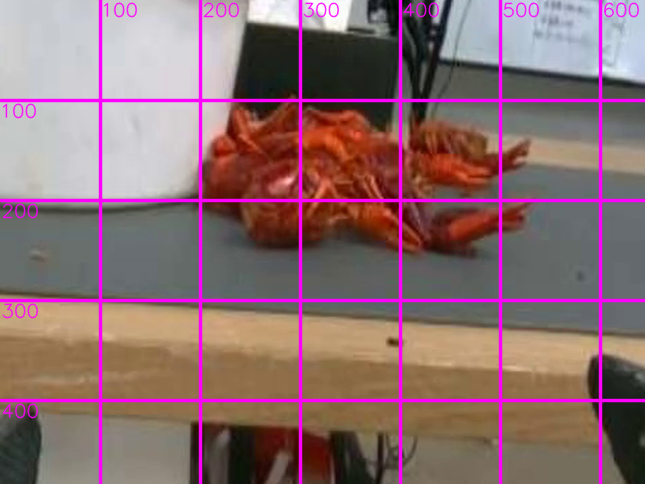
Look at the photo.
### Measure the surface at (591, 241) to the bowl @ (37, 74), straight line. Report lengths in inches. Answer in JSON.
{"answer_in": 12.1}

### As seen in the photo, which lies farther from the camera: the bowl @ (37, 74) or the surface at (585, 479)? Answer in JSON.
{"answer": "surface at (585, 479)"}

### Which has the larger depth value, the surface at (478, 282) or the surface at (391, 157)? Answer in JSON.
{"answer": "surface at (391, 157)"}

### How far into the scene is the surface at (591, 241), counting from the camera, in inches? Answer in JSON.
{"answer_in": 15.7}

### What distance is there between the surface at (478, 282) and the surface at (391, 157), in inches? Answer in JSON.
{"answer_in": 4.6}

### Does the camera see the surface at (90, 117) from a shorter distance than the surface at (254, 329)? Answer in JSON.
{"answer": false}

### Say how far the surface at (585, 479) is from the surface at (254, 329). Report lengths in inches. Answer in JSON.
{"answer_in": 73.6}

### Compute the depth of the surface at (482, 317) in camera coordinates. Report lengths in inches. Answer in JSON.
{"answer_in": 10.3}

